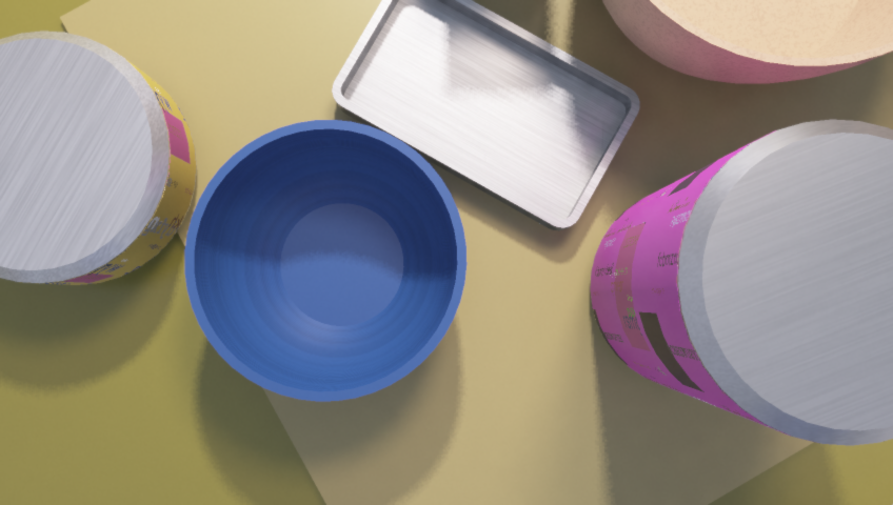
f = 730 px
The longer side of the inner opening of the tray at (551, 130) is 9.5 centimetres.
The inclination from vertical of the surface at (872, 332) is 90°.
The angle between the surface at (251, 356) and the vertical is 10°.
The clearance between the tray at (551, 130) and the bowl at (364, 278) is 1.1 centimetres.
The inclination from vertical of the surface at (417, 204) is 36°.
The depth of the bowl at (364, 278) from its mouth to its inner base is 3.7 centimetres.
